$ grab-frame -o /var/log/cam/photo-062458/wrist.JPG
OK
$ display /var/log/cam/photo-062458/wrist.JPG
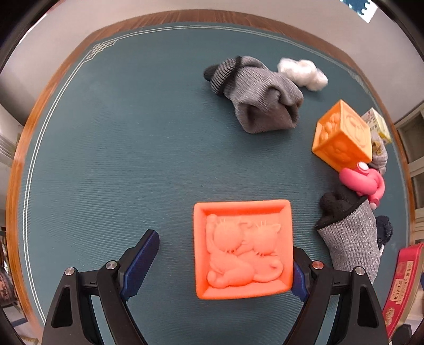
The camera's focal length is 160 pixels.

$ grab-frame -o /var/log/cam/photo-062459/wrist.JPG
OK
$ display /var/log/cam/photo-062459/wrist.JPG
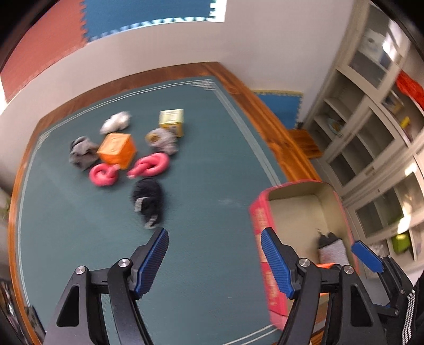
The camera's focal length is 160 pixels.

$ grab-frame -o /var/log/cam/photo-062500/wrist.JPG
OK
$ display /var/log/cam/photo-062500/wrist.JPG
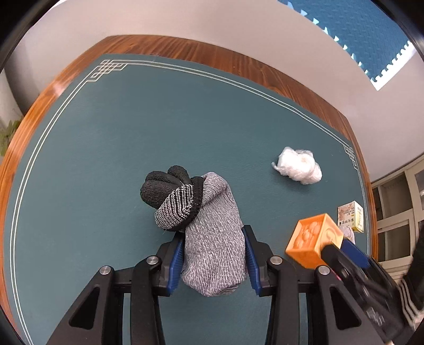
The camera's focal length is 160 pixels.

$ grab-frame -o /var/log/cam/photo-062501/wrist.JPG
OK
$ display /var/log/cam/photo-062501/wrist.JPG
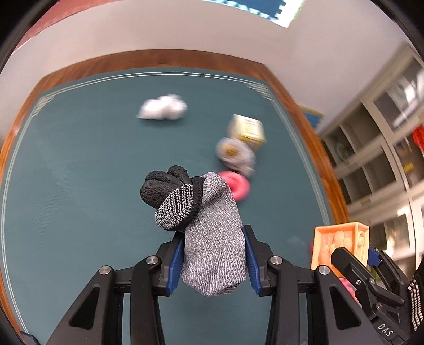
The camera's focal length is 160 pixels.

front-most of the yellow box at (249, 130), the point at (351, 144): the yellow box at (249, 130)
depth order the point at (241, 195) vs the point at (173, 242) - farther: the point at (241, 195)
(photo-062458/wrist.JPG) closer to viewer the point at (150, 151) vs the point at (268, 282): the point at (268, 282)
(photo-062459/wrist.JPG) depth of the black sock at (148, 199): 0.25 m
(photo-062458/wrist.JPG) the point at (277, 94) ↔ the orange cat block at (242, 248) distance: 0.11 m
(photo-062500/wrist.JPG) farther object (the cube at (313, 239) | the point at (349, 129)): the point at (349, 129)
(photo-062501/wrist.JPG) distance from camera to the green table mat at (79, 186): 0.19 m
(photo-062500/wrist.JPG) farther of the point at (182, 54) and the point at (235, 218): the point at (182, 54)
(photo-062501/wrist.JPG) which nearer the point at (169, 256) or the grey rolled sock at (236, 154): the point at (169, 256)
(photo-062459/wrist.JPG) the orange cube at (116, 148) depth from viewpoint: 0.27 m
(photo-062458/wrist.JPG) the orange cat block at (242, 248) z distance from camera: 0.08 m
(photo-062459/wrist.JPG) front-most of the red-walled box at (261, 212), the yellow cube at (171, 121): the red-walled box
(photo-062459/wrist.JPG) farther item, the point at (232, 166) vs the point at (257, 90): the point at (257, 90)
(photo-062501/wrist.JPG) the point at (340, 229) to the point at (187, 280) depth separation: 0.04 m
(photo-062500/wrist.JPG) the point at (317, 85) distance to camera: 0.41 m
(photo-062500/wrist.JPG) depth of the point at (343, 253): 0.11 m
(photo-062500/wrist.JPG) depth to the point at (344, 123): 0.45 m
